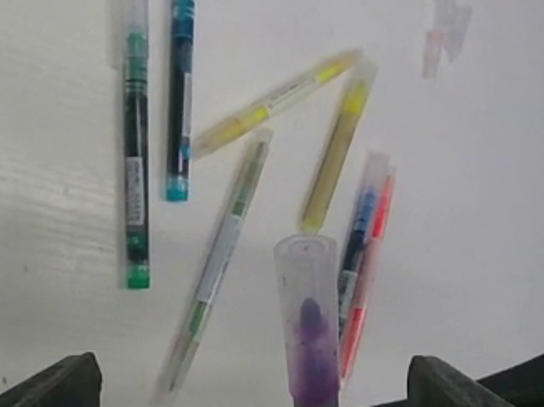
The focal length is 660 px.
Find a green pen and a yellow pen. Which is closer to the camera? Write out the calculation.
Green pen: at (216, 264), depth ~ 32.6 cm
Yellow pen: at (357, 95), depth ~ 40.7 cm
Depths: 32.6 < 40.7
Closer to the camera: green pen
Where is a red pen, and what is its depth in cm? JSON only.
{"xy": [352, 346], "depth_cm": 41.5}
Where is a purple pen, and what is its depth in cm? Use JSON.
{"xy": [304, 259], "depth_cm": 14.3}
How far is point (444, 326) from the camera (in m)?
0.510
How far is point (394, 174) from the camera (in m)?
0.443
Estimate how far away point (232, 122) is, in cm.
33.2
